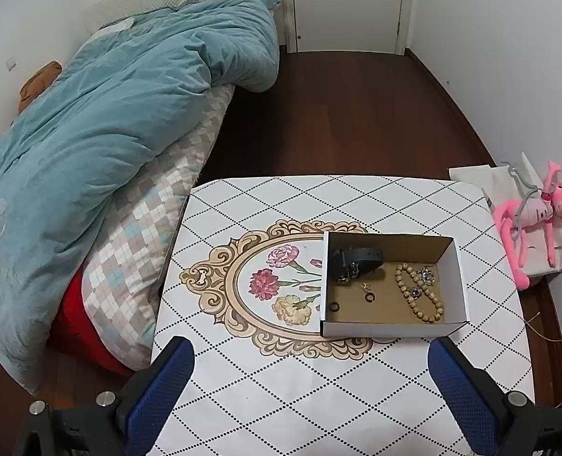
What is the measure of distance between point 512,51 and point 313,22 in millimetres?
1495

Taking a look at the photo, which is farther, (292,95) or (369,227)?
(292,95)

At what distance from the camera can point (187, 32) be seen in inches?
23.74

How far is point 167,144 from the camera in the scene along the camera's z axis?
55.0cm

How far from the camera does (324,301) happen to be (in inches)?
11.96

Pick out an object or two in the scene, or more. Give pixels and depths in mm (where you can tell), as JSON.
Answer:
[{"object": "black watch", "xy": [356, 257], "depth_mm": 350}, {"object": "teal duvet", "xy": [88, 139], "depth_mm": 397}, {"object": "open white cardboard box", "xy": [458, 282], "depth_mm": 302}, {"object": "patterned tablecloth", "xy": [306, 395], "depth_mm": 307}, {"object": "wooden bead bracelet", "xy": [418, 294]}, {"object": "pink plush toy", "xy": [533, 218], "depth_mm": 616}]

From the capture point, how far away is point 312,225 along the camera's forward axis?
0.451 metres

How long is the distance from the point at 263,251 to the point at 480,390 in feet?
1.258

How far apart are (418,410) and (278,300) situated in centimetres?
24.3

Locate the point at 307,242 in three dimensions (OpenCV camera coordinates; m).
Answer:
(0.040, 0.022, 0.434)

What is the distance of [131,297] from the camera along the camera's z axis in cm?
40.2

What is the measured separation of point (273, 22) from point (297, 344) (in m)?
1.567

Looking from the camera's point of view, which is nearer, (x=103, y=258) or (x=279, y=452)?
(x=279, y=452)

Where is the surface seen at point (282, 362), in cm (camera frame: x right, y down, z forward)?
(-0.1, 17.1, 33.6)

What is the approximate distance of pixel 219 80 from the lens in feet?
2.447

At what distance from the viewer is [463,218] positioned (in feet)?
1.402

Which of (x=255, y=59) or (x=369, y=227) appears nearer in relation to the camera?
(x=369, y=227)

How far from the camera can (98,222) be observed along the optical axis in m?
0.432
